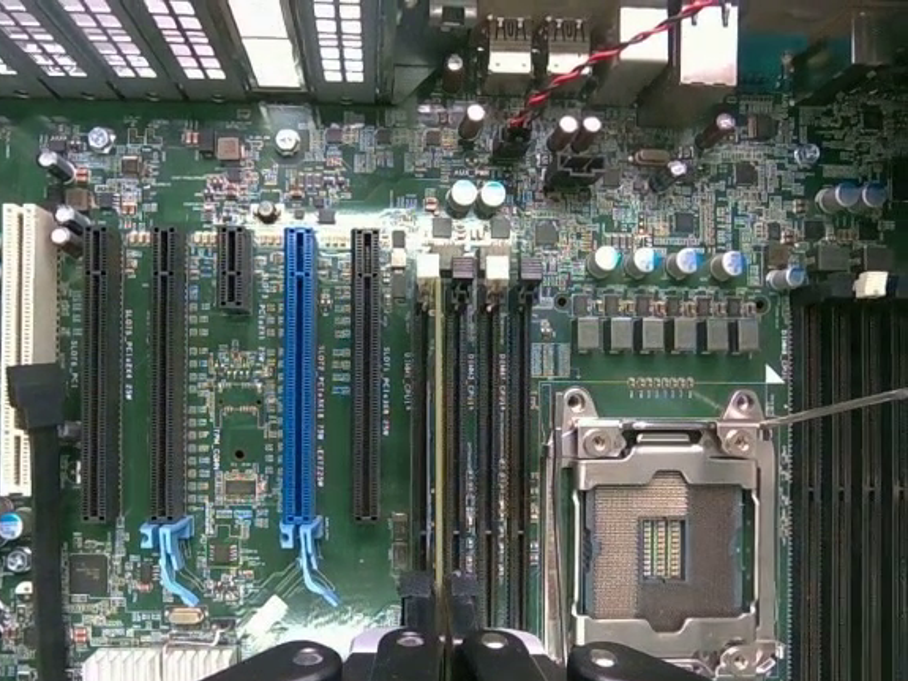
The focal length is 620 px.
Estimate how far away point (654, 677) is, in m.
0.097
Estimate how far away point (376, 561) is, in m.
0.197
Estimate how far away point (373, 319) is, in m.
0.196
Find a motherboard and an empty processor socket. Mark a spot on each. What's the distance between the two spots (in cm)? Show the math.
Motherboard: pixel (247, 607), depth ~ 19.5 cm
Empty processor socket: pixel (662, 547), depth ~ 19.8 cm
Offset across the image ~ 13.3 cm
Depth offset = 19.8 - 19.5 = 0.3 cm
Distance = sqrt(offset across the image**2 + depth offset**2) = sqrt(13.3**2 + 0.3**2) = 13.3 cm
